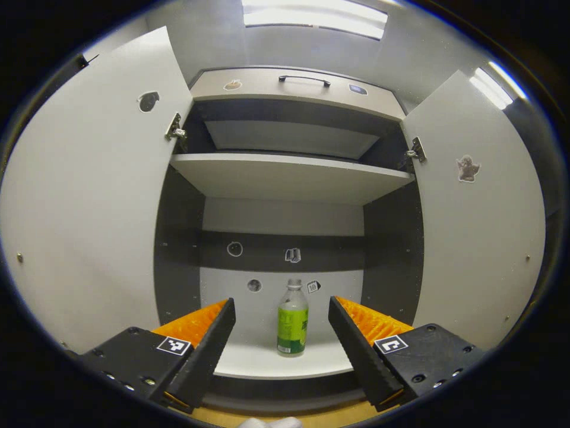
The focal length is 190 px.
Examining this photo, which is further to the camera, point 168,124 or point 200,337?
point 168,124

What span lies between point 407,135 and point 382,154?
109mm

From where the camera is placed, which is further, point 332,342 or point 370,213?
point 370,213

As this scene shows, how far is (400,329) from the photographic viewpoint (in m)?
0.08

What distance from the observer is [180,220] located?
334mm

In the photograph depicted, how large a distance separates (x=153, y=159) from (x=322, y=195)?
36.6cm

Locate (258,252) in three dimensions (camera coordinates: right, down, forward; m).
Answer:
(-0.066, 0.109, 0.463)

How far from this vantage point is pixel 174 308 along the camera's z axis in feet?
0.89

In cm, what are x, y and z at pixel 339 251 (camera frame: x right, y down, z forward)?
(14.8, 11.5, 48.8)

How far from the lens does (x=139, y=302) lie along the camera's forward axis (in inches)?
6.49

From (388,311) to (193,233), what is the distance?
0.51 meters

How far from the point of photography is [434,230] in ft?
0.82

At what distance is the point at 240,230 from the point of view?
47.2 centimetres

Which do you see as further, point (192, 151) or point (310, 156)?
point (310, 156)

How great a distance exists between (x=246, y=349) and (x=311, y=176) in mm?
447

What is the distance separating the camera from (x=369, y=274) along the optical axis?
463mm

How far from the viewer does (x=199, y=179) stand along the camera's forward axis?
35.9 centimetres

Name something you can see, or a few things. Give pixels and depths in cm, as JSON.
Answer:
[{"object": "open cabinet", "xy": [288, 178], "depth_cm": 36.2}, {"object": "plastic bottle", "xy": [292, 321], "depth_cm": 30.0}]
